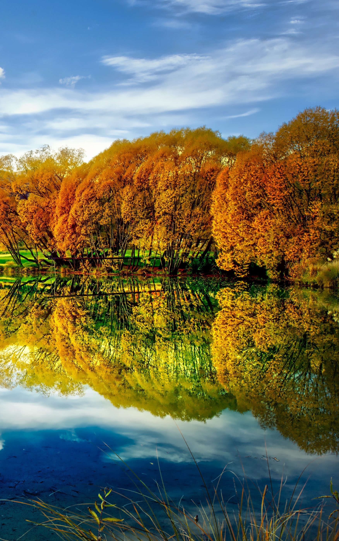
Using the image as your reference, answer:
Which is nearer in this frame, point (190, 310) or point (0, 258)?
point (190, 310)

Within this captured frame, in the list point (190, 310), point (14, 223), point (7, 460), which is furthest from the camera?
point (14, 223)

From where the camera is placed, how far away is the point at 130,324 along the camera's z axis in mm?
15570

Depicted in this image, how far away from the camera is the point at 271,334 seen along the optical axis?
13.4 metres

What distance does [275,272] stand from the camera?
33.0 m

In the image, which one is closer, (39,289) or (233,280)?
(39,289)

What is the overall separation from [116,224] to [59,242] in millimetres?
6240

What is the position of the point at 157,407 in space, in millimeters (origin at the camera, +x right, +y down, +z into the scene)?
(-212, 2445, 7551)

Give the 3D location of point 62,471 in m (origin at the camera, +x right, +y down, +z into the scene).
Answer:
(-1.34, 2.53, 5.30)

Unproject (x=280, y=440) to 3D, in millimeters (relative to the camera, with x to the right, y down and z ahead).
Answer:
(1613, 2477, 6164)

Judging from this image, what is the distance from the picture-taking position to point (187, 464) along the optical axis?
5.49 metres

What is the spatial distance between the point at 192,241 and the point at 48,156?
71.4ft

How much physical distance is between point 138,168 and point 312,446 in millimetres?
38862

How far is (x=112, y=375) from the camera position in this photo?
9.47 meters

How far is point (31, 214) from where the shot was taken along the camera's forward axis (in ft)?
147

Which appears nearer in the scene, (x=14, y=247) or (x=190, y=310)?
(x=190, y=310)

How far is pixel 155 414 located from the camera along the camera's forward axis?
23.8 feet

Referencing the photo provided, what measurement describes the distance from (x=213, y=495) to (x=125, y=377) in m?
4.85

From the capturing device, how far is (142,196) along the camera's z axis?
40406 mm

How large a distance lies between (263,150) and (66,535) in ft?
111

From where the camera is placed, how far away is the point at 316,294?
80.7 feet

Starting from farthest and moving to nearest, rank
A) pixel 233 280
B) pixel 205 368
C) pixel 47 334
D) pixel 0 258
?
pixel 0 258, pixel 233 280, pixel 47 334, pixel 205 368

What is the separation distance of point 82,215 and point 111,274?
6.57 meters
